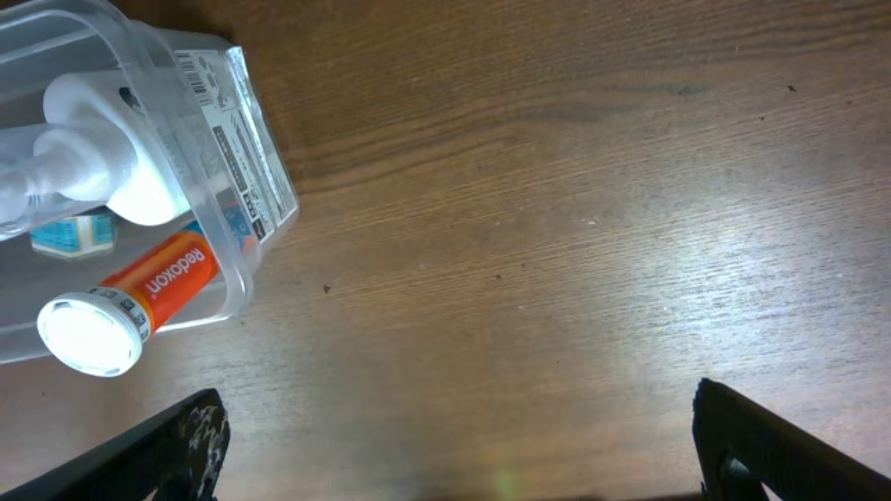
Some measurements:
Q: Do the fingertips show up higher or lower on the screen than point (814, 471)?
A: higher
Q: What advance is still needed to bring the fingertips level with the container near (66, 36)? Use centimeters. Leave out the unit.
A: 10.9
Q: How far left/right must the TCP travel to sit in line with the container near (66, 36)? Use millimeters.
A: 139 to the left
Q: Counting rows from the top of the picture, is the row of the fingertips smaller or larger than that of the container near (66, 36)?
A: larger
